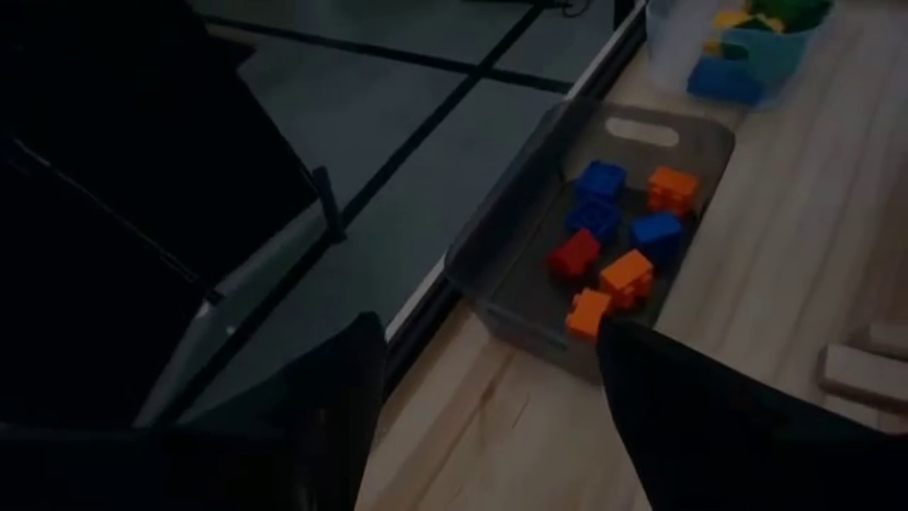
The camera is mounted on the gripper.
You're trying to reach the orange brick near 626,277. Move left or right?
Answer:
right
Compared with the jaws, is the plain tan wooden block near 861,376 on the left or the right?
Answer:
right
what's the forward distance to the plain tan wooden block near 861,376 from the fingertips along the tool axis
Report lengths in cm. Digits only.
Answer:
13.3
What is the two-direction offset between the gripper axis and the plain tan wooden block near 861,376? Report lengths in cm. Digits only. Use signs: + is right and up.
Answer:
22.8, -10.1
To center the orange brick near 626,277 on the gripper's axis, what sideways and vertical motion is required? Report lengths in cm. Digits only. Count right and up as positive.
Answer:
10.7, -6.5
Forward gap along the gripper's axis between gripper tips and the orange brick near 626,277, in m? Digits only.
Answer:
0.200
